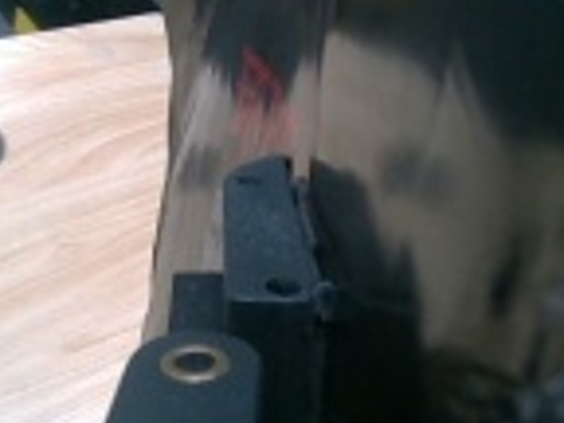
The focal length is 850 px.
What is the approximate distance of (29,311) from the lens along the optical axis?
46.0 centimetres

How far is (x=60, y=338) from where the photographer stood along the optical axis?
0.458m

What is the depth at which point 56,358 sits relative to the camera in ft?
1.470

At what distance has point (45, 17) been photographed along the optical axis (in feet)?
5.100

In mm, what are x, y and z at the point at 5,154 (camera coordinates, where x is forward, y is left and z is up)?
(526, 175, 36)

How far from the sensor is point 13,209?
1.643 ft

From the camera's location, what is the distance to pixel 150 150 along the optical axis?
59.1 centimetres

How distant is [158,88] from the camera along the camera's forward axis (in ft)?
2.101

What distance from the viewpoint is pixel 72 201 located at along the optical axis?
1.729 feet

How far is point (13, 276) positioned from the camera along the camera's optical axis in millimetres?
470

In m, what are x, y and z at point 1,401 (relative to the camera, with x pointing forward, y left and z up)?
(0.419, 0.141, -0.095)
